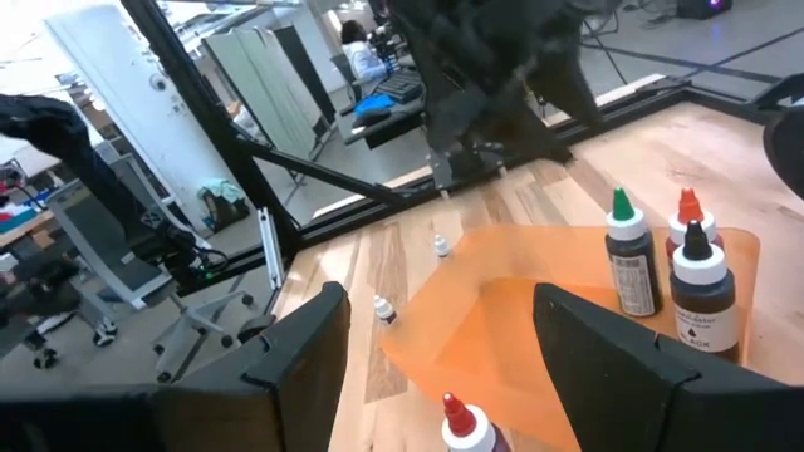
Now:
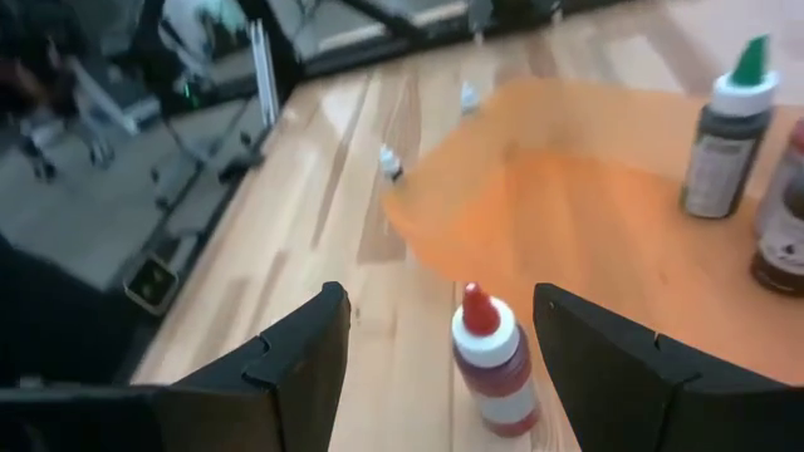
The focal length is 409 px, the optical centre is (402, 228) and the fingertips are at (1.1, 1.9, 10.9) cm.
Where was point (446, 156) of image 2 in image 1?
[430, 296]
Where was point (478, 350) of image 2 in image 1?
[463, 448]
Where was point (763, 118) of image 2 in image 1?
[646, 238]
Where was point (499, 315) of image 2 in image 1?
[475, 418]
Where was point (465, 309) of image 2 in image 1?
[448, 416]
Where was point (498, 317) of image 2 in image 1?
[474, 419]
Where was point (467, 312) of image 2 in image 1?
[449, 418]
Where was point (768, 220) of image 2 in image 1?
[678, 312]
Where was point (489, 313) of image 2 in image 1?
[466, 417]
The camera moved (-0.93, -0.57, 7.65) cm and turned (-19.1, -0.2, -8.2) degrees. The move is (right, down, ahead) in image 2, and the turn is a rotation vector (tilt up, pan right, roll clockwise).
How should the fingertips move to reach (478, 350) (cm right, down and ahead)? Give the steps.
Match in image 1: (463, 448)
Lens distortion: small
Without the rotation = (463, 448) rotated by (19.1, 0.2, 8.2) degrees = (438, 300)
Disparity in y = 300 - 350 = -50 px
Pixels from centre = 300 - 228 = 72 px
Depth = (focal length × move down - pixels from centre × move ahead) / disparity = (409 × (-0.57) - 72 × 7.65) / (-50) = (-233.13 - 550.8) / (-50) = -783.93 / (-50) = 15.7 cm
Right of the camera = (x - centre x) × depth / focal length = (478 - 402) × 15.7 / 409 = 2.9 cm
Down from the camera = (y - centre y) × depth / focal length = (350 - 228) × 15.7 / 409 = 4.7 cm
Offset = (right, down, depth) - fingertips = (2.9, 4.7, 15.7) - (1.1, 1.9, 10.9) = (1.8, 2.8, 4.8) cm
Between the fingers? no
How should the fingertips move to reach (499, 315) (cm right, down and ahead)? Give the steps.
Match in image 1: (475, 418)
Lens distortion: small
Without the rotation = (475, 418) rotated by (19.1, 0.2, 8.2) degrees = (454, 278)
Disparity in x = 454 - 499 = -45 px
Pixels from centre = 454 - 402 = 52 px
Depth = (focal length × move right - pixels from centre × move ahead) / disparity = (409 × (-0.93) - 52 × 7.65) / (-45) = (-380.37 - 397.8) / (-45) = -778.17 / (-45) = 17.3 cm
Right of the camera = (x - centre x) × depth / focal length = (499 - 402) × 17.3 / 409 = 4.1 cm
Down from the camera = (y - centre y) × depth / focal length = (315 - 228) × 17.3 / 409 = 3.7 cm
Offset = (right, down, depth) - fingertips = (4.1, 3.7, 17.3) - (1.1, 1.9, 10.9) = (3.0, 1.8, 6.4) cm
Between the fingers? no
